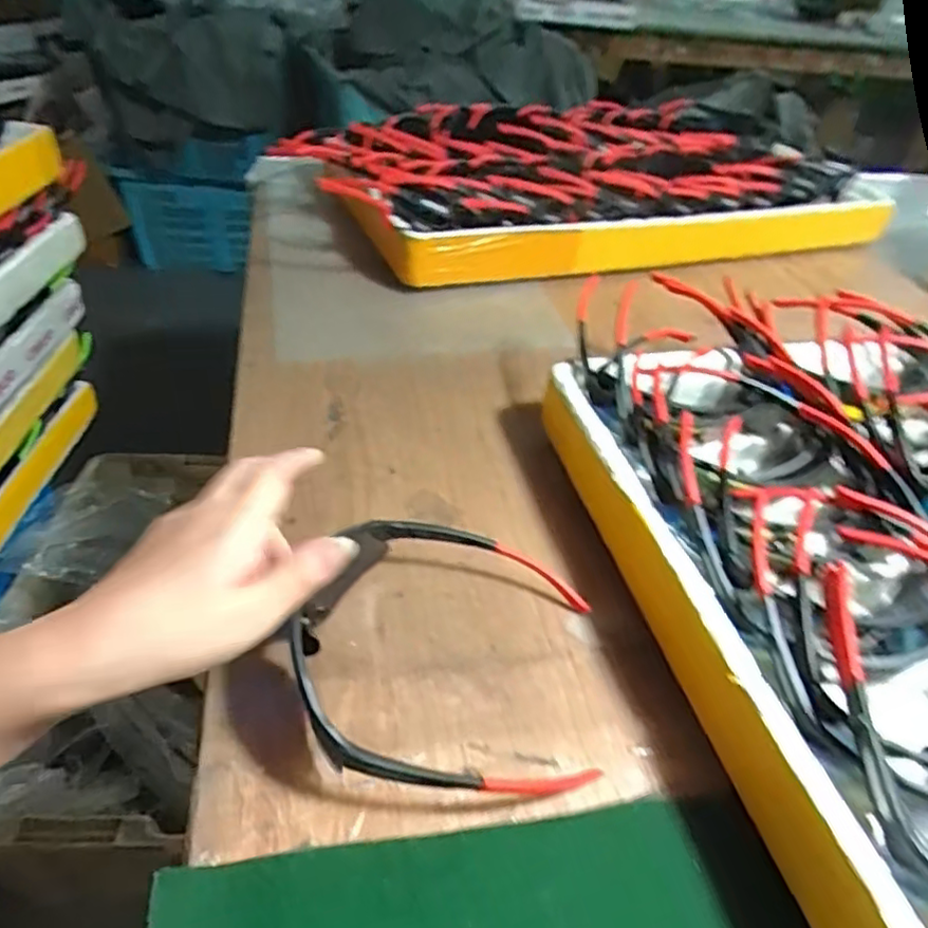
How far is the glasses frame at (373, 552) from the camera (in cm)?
37.6
